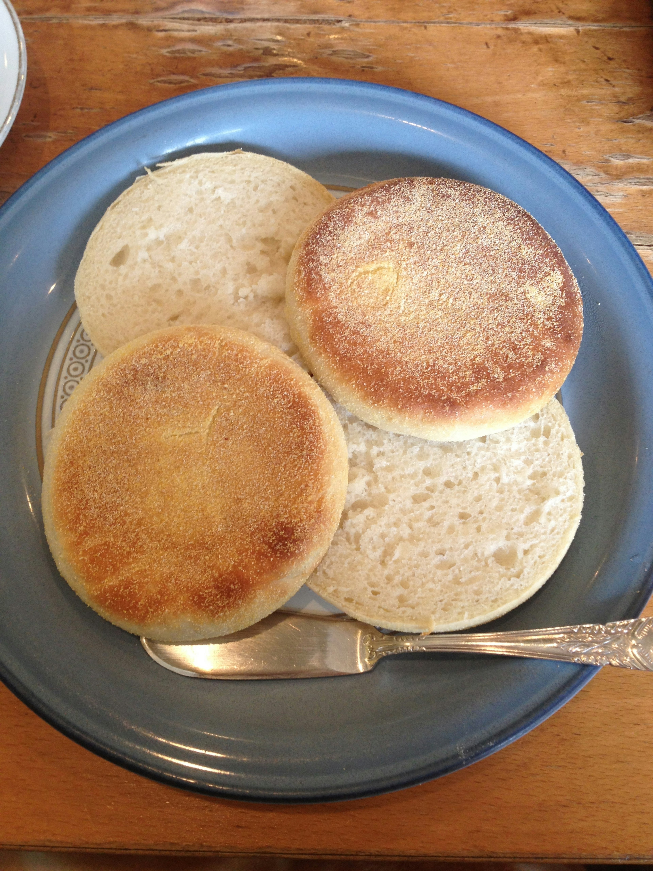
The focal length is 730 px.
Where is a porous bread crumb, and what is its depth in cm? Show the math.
Pixel: (451, 523)
Endpoints: (310, 585), (582, 468)
Apparent size = sqrt((582 - 310)**2 + (585 - 468)**2) = 296 px
Physical size ~ 9.2 cm
Distance from the camera = focal length * physical size / apparent size = 730 * 9.2 / 296 = 22.7 cm
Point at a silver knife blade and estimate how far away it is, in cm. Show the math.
Pixel: (275, 650)
Endpoints: (153, 658), (381, 638)
Apparent size = sqrt((381 - 153)**2 + (658 - 638)**2) = 229 px
Physical size ~ 6.9 cm
Distance from the camera = focal length * physical size / apparent size = 730 * 6.9 / 229 = 22.0 cm
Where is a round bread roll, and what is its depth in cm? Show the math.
Pixel: (191, 483)
Endpoints: (108, 619), (275, 347)
Apparent size = sqrt((275 - 108)**2 + (619 - 347)**2) = 319 px
Physical size ~ 9.4 cm
Distance from the camera = focal length * physical size / apparent size = 730 * 9.4 / 319 = 21.5 cm
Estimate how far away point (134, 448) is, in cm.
21.7
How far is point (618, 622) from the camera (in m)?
0.21
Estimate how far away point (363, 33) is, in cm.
31.3
